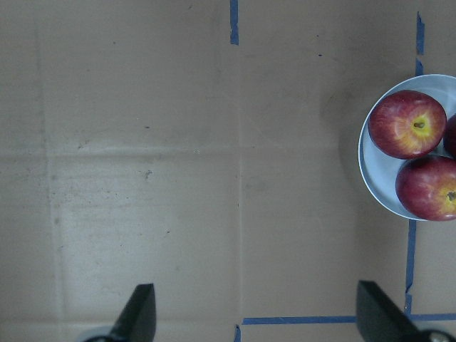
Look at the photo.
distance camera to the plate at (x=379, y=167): 42 centimeters
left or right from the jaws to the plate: right
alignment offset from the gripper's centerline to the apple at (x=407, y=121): right 18 centimeters and up 9 centimeters
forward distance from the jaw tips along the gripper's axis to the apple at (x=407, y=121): 21 centimeters
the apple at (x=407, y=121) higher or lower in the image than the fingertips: higher
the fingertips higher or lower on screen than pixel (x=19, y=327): higher
